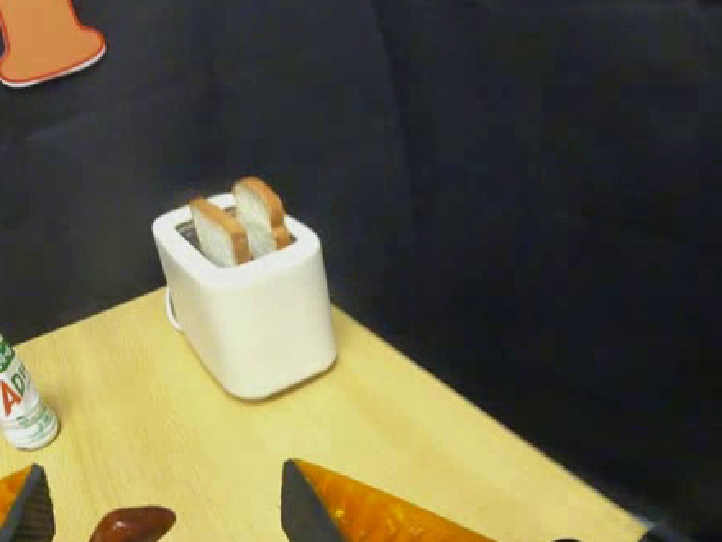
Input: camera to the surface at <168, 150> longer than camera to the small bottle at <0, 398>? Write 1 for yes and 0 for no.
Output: 1
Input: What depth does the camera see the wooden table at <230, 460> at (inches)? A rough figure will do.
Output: Approx. 17 inches.
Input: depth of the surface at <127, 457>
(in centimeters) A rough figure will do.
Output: Approx. 43 centimeters.
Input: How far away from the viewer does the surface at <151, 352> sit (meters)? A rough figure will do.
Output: Approx. 0.59 meters.
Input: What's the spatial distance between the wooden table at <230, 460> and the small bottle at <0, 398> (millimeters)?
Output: Approx. 231 millimeters.
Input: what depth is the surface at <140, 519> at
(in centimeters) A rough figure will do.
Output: Approx. 17 centimeters.
